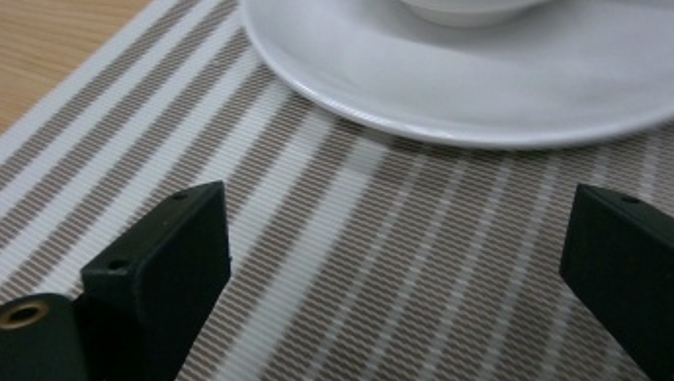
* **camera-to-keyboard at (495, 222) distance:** Not in frame.
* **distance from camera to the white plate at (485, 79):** 14.6 centimetres.
